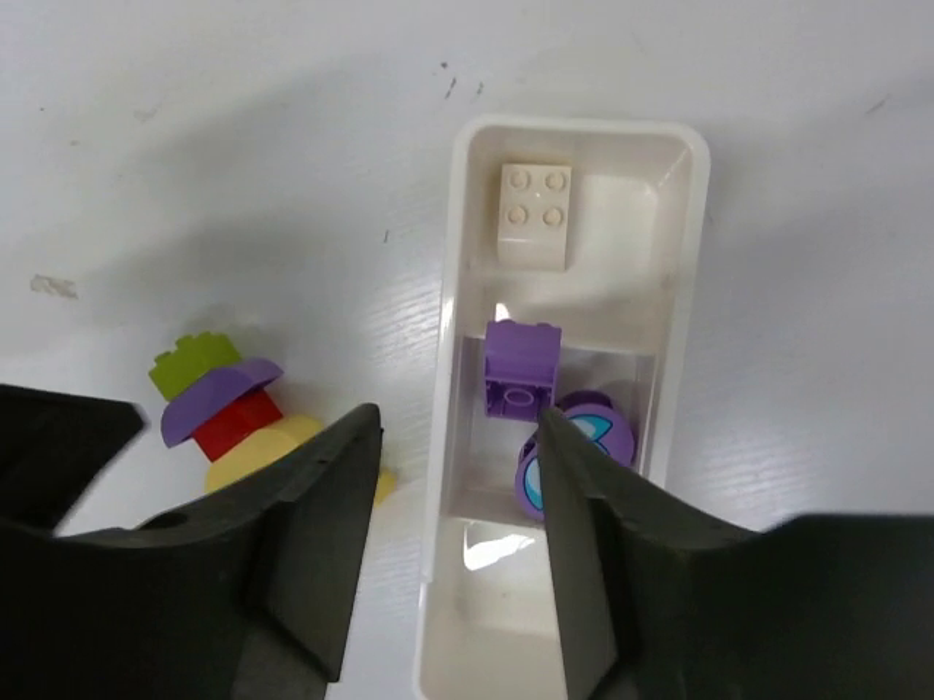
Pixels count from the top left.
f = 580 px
[request] Should the operator aim the camera further left or right to push the long white divided tray at (x=618, y=302) out of the frame sooner?
[reply] Left
[request] Pulling the long white divided tray at (x=618, y=302) to centre it in the picture: is the trailing edge its right or left side?
[reply] Right
